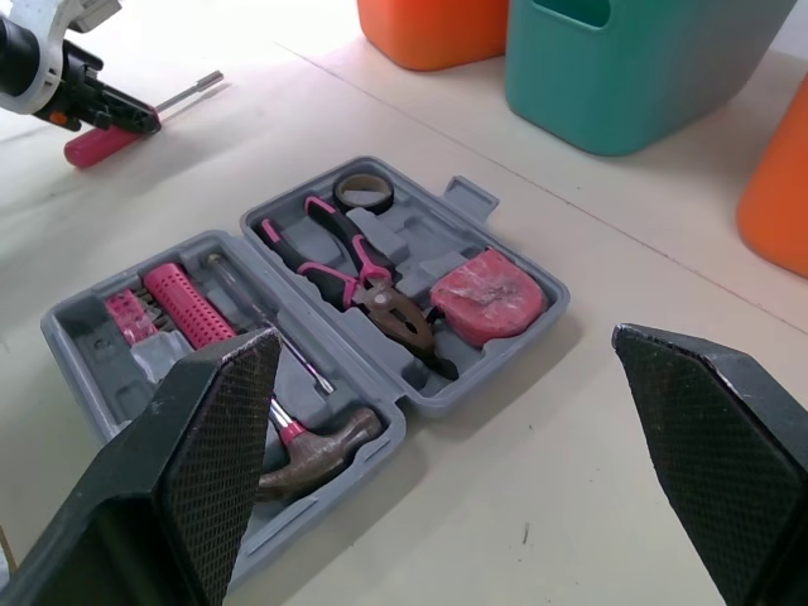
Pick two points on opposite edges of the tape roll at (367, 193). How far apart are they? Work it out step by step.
Actual size ≈ 4.3 cm
Endpoints: (335, 191), (393, 195)
Apparent size = √((393 − 335)² + (195 − 191)²) = 58 px
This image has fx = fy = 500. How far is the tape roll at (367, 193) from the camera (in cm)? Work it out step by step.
Distance = focal length × actual size / apparent size = 500 × 4.3 / 58 = 37.1 cm
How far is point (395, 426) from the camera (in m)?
0.24
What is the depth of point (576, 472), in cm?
23.9
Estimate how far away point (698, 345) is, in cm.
7.7
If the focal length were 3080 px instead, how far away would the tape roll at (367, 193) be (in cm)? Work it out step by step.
Distance = focal length × actual size / apparent size = 3080 × 4.3 / 58 = 228.3 cm
